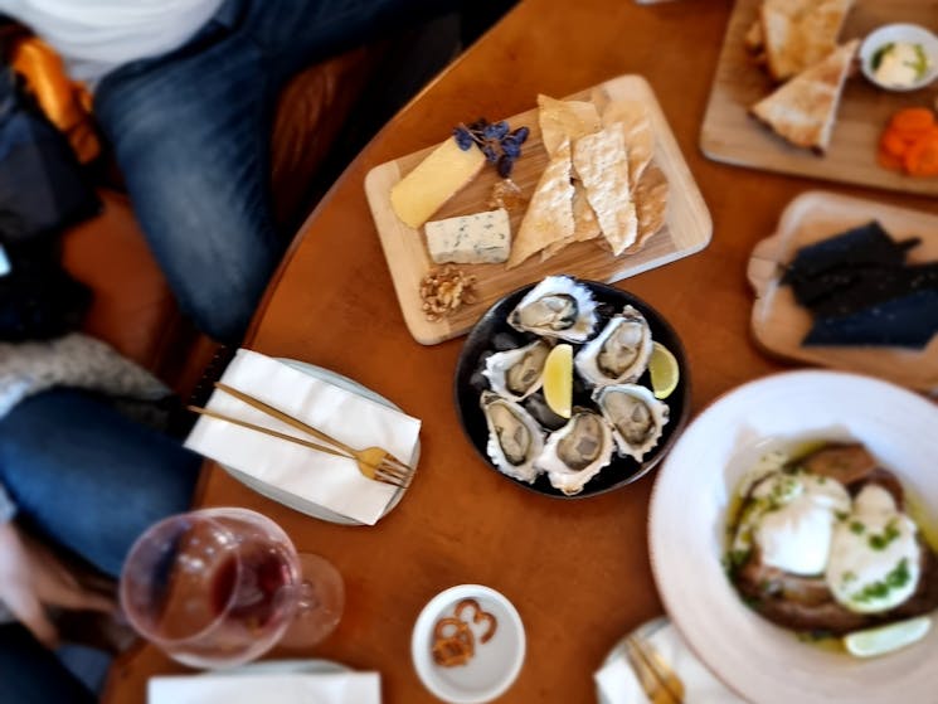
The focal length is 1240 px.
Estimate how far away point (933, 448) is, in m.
1.01
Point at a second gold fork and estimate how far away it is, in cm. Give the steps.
Position in the image: (361, 457)
Endpoints: (215, 384), (409, 477)
Apparent size = sqrt((409 - 215)**2 + (477 - 384)**2) = 215 px
Physical size ~ 18.6 cm
Depth = focal length * physical size / apparent size = 1240 * 18.6 / 215 = 107.3 cm
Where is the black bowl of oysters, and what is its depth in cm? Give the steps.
Position in the image: (599, 387)
Endpoints: (458, 362), (688, 414)
Apparent size = sqrt((688 - 458)**2 + (414 - 362)**2) = 236 px
Physical size ~ 19.9 cm
Depth = focal length * physical size / apparent size = 1240 * 19.9 / 236 = 104.6 cm
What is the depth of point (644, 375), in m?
1.05
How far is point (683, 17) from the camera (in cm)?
120.5
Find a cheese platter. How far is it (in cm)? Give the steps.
Position in the image: (499, 265)
Endpoints: (383, 247), (688, 171)
Apparent size = sqrt((688 - 383)**2 + (247 - 171)**2) = 314 px
Physical size ~ 28.9 cm
Depth = focal length * physical size / apparent size = 1240 * 28.9 / 314 = 114.1 cm
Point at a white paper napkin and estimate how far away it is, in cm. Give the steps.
Position in the image: (293, 457)
Endpoints: (210, 399), (407, 460)
Apparent size = sqrt((407 - 210)**2 + (460 - 399)**2) = 206 px
Physical size ~ 18.1 cm
Depth = focal length * physical size / apparent size = 1240 * 18.1 / 206 = 109.0 cm
